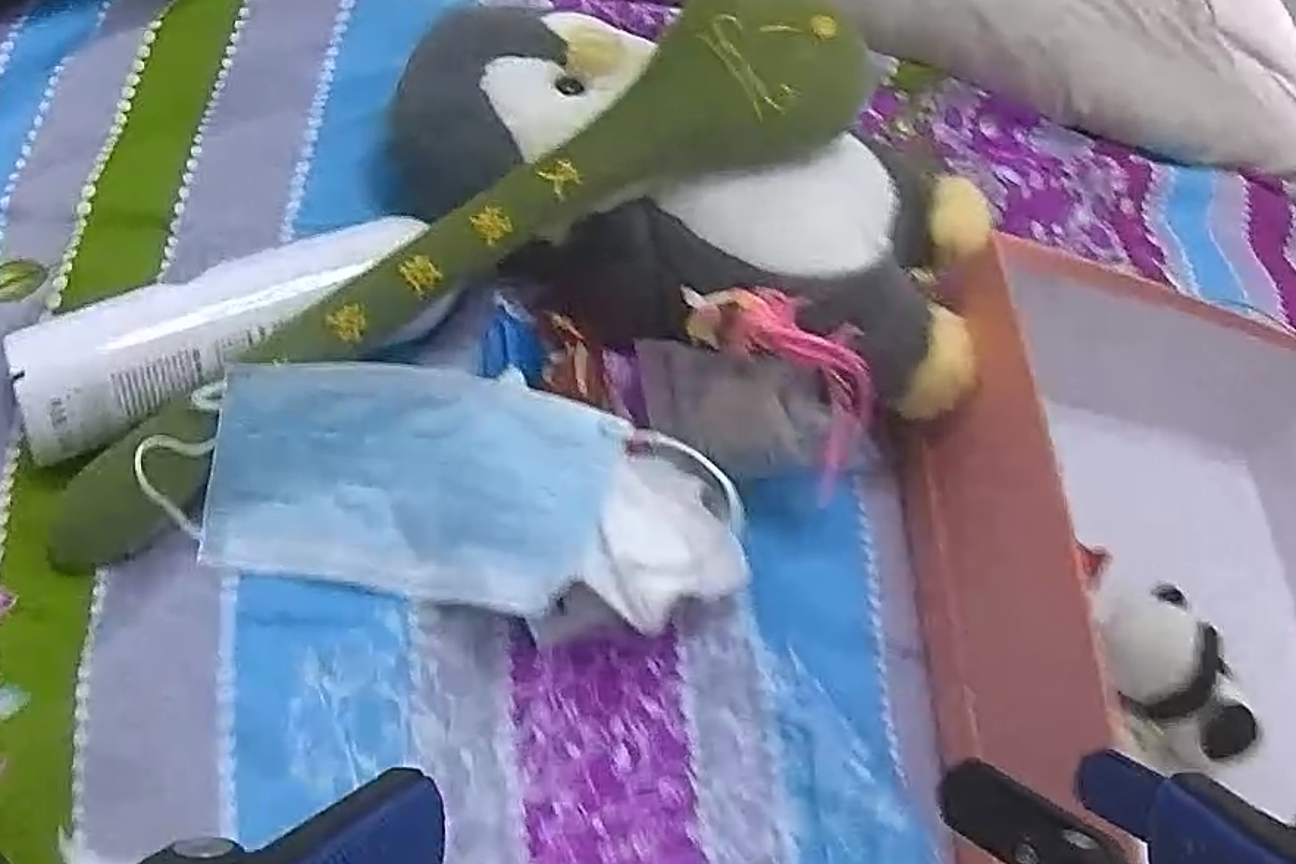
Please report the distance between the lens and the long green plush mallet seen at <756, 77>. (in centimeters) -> 49.0
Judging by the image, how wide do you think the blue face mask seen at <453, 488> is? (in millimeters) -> 96
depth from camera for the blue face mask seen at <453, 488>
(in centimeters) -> 44.9
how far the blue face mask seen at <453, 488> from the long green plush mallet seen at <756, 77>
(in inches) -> 9.3
